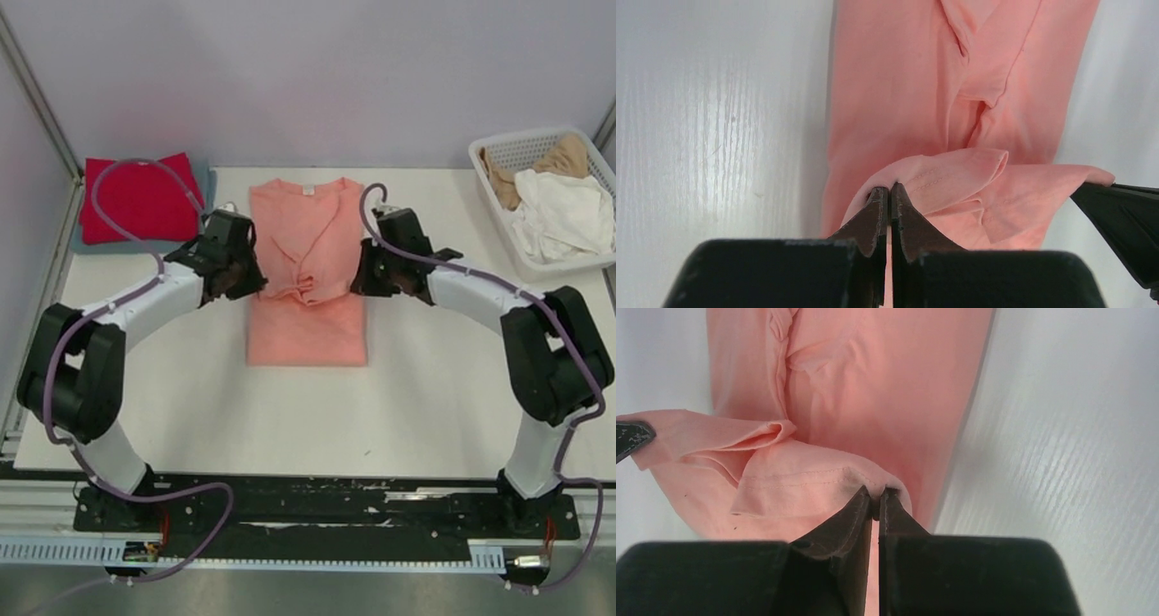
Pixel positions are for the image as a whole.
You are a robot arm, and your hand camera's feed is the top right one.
Question: Sideways move to line up with the pink cloth at <948, 180>, please. A rough figure will do. Say it as you would aloud.
Answer: thirty-six millimetres to the right

Question: Tell me how much farther the gripper must advance to line up with the pink cloth at <948, 180>. A rough figure will do. Say it as you would aloud.
Answer: fifteen millimetres

